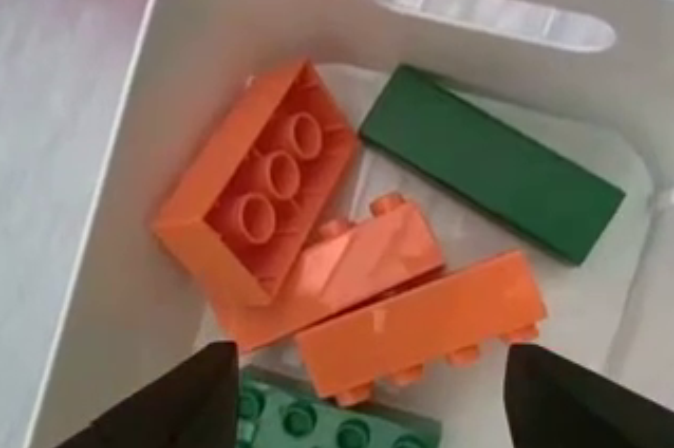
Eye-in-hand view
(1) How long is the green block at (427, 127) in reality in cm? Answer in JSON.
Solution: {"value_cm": 7.4}
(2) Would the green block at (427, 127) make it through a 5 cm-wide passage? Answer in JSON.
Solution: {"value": true}
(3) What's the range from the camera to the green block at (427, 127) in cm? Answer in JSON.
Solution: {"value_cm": 20.0}
